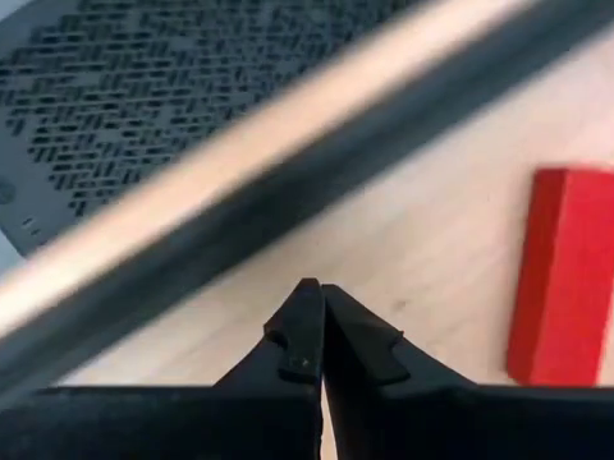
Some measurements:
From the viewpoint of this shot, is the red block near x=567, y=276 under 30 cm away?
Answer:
Yes.
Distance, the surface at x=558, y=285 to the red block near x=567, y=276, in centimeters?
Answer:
0.4 cm.
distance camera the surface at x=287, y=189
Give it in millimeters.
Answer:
123 mm.
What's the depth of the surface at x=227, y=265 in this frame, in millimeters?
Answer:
131 mm.
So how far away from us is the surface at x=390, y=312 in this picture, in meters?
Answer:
0.143 m.
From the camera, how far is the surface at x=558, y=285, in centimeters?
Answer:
13.8 cm.
